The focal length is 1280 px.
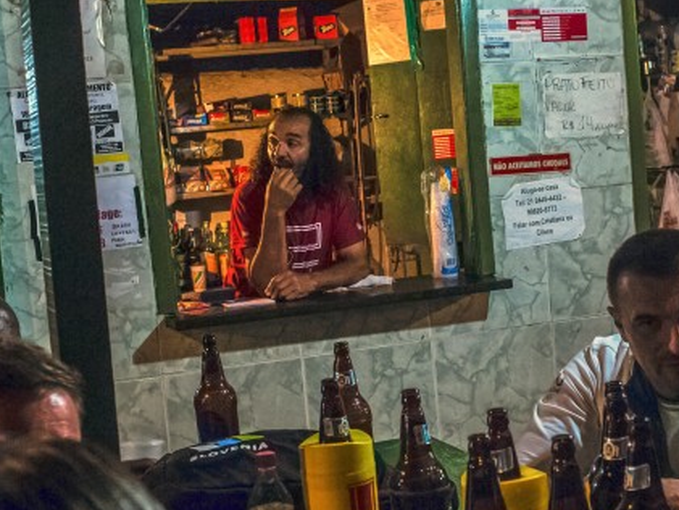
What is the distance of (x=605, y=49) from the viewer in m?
5.63

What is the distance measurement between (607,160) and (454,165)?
69 cm

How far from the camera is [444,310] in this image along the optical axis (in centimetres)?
550

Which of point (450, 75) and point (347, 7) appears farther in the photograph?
point (347, 7)

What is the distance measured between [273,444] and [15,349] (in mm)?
800

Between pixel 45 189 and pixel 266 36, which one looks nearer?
pixel 45 189

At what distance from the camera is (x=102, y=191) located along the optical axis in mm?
5204

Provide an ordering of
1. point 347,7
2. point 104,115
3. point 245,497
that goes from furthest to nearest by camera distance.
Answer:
point 347,7, point 104,115, point 245,497

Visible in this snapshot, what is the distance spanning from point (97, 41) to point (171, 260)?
90 cm

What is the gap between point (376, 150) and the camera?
7555 mm

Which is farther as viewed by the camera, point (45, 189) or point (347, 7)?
point (347, 7)

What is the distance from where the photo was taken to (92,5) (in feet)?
16.8

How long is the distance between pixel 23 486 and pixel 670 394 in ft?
7.20

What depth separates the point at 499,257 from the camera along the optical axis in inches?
219

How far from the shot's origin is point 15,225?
16.9ft

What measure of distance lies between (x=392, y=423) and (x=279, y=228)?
3.61 ft

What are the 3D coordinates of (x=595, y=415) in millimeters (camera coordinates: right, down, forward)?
(672, 422, 3304)

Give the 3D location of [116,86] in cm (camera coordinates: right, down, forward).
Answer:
(-87, -66, 518)

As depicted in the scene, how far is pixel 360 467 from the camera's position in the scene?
2.44 m

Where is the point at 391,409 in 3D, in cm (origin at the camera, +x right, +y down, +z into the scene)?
(22, 66, 548)

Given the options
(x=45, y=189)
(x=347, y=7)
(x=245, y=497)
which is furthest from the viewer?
(x=347, y=7)

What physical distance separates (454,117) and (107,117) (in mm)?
1473

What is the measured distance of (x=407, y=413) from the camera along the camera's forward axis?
8.13 feet
